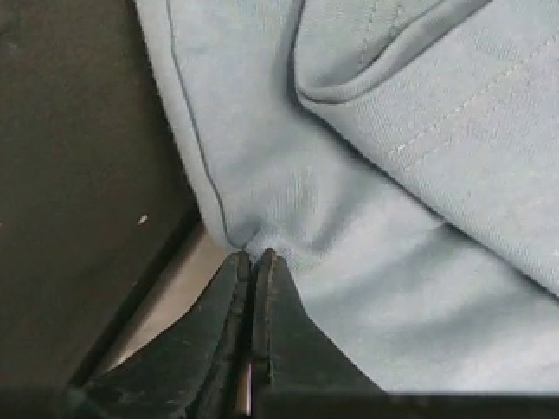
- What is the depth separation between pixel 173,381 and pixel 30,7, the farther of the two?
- The camera's distance to pixel 30,7 is greater than its distance to pixel 173,381 by 7.4 centimetres.
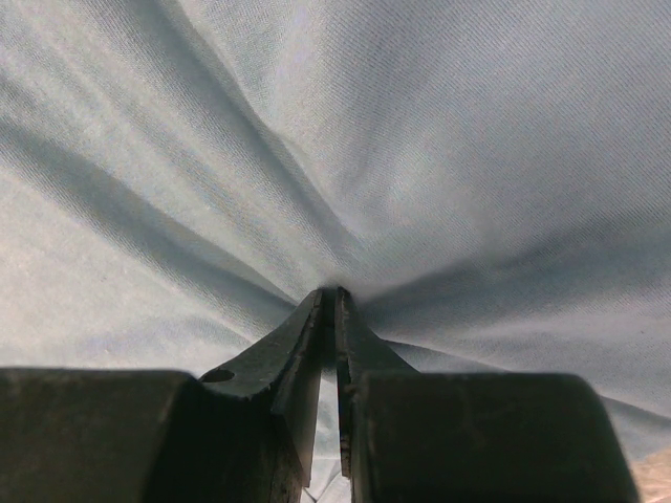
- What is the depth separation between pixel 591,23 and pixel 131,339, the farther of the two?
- The camera's distance to pixel 131,339 is greater than its distance to pixel 591,23 by 9.7 centimetres.
